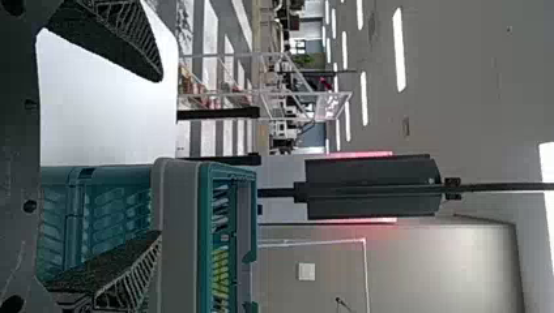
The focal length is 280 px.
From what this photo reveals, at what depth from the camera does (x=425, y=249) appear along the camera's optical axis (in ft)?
6.999

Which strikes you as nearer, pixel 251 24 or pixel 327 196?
pixel 327 196

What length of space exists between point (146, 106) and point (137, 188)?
434mm

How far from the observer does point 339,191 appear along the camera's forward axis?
1.474 m

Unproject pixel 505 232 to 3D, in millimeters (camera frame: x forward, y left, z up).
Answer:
(2104, -1712, -584)

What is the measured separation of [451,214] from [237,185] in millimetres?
2966

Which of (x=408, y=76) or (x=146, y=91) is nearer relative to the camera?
(x=146, y=91)

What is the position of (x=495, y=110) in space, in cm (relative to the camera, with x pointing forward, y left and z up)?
(239.1, -186.7, 38.7)

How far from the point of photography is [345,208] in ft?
5.081

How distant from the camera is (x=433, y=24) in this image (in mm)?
3481

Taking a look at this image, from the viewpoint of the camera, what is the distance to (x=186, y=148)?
295.3 cm

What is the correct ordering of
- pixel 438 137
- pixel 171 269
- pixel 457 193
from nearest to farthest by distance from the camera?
pixel 171 269, pixel 457 193, pixel 438 137

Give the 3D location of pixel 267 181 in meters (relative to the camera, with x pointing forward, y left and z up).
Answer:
(2.326, 0.081, -0.218)

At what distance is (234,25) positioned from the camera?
16.631 ft

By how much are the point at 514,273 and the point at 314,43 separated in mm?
5820

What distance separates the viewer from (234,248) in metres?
0.560

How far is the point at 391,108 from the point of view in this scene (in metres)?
4.688

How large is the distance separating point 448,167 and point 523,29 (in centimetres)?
139.8

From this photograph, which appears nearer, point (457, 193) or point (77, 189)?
point (77, 189)

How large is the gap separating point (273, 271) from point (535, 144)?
212.3cm

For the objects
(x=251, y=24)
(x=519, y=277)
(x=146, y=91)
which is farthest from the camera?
(x=251, y=24)

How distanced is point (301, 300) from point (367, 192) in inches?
46.98

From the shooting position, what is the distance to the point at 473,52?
2.714 metres
